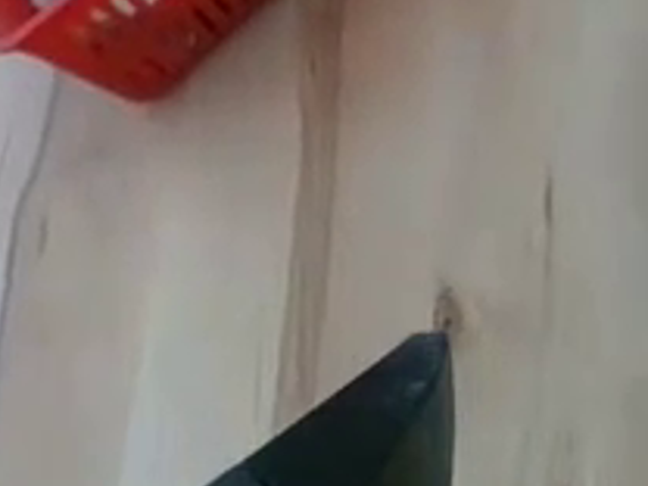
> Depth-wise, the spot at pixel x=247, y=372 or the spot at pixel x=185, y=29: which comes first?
The spot at pixel x=247, y=372
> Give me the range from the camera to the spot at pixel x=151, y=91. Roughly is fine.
0.33 m
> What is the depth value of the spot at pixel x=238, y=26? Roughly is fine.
0.34 m
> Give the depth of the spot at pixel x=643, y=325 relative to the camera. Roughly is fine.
0.23 m
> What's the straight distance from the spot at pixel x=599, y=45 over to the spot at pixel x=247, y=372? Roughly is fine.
0.13 m
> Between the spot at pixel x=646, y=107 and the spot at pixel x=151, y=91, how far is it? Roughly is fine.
0.16 m
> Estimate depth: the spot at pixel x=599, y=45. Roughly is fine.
0.27 m
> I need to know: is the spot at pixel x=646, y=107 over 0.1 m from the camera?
Yes
